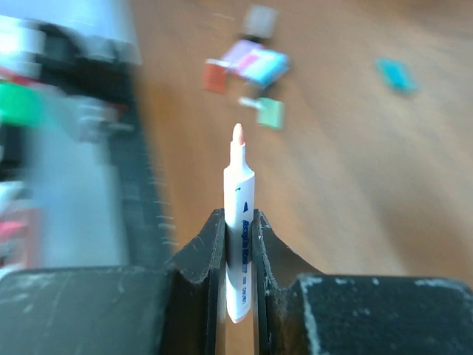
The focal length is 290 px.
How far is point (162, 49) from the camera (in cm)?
45.3
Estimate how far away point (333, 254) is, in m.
0.264
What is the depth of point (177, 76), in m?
0.424
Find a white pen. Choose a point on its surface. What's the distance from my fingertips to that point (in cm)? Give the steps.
Where the fingertips would meet: pixel (239, 217), depth ≈ 14.9 cm
White pen: pixel (239, 177), depth ≈ 11.1 cm
Ahead = object depth − fingertip depth = 11.1 − 14.9 = -3.8 cm
Right of the fingertips ≈ 0.0 cm
Down from the fingertips ≈ -2.0 cm
Straight-line distance = √(ahead² + right² + down²) = √((-3.8)² + 0.0² + (-2.0)²) = 4.3 cm
